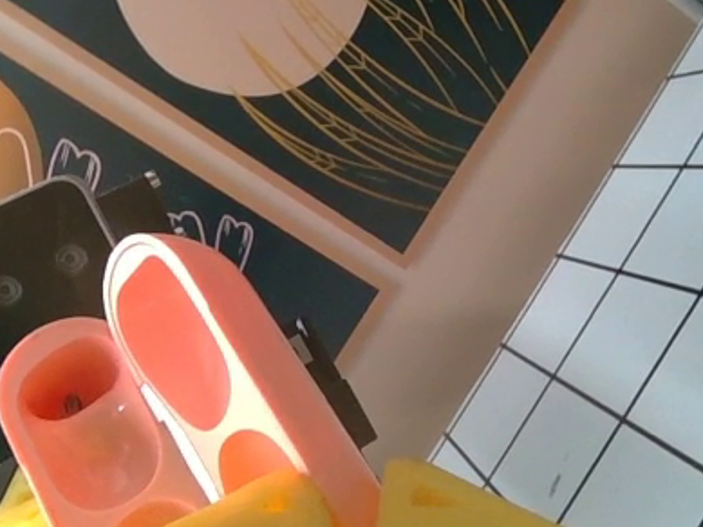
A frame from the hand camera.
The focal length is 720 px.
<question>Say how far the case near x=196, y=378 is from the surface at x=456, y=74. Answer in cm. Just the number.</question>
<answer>65.5</answer>
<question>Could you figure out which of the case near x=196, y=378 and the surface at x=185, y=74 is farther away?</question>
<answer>surface at x=185, y=74</answer>
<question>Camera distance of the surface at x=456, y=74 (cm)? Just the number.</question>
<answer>71.1</answer>
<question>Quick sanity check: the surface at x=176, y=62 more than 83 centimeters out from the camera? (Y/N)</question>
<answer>N.</answer>
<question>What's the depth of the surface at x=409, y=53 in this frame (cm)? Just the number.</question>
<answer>70.0</answer>
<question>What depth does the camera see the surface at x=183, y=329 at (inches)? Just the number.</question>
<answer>4.0</answer>
